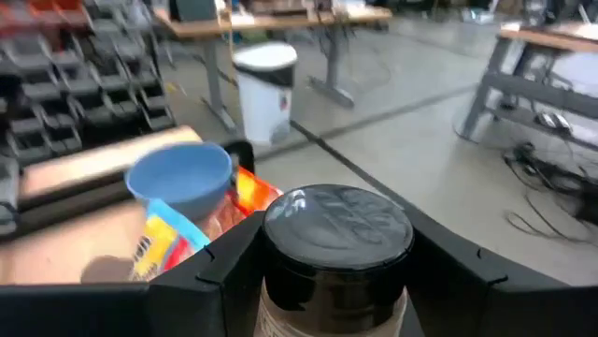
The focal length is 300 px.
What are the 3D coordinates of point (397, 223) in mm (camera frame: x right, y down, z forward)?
(28, 15, 87)

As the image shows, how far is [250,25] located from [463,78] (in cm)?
275.8

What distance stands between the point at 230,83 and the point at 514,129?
264.7 cm

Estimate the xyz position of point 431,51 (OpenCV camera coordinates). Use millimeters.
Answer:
(1909, -1731, 4378)

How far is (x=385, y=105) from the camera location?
9.396 ft

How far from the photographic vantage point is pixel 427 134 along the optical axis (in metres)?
2.459

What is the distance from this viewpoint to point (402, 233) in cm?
8.3

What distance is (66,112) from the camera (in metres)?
1.754

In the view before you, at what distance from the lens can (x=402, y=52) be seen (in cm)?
428.6

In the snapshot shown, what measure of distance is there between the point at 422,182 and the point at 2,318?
208.1 centimetres

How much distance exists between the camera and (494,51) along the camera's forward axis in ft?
6.666

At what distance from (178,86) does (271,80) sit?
5.063 ft

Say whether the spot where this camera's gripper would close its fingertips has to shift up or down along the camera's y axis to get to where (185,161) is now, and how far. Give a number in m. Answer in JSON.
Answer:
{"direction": "up", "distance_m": 0.034}

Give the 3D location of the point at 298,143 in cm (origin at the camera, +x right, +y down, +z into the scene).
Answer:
(-1.3, -20.3, 226.6)

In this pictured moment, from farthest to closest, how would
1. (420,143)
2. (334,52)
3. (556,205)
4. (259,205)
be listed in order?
(334,52) > (420,143) > (556,205) > (259,205)

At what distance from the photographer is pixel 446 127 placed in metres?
2.556

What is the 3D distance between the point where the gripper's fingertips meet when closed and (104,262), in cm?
29.9

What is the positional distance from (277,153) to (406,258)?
2.085 meters

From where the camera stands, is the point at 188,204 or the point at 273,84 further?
the point at 273,84

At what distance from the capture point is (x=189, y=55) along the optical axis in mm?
3847

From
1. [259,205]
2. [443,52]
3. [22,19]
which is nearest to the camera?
[259,205]

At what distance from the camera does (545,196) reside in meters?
1.857

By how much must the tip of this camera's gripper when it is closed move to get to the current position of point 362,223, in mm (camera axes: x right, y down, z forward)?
(7, -4, -23)

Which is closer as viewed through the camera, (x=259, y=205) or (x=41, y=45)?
(x=259, y=205)

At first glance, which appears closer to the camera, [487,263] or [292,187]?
[487,263]

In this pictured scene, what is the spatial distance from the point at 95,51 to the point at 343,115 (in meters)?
1.837

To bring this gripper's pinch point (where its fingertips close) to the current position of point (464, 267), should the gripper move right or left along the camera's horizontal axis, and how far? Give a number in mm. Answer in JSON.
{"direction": "right", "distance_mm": 25}
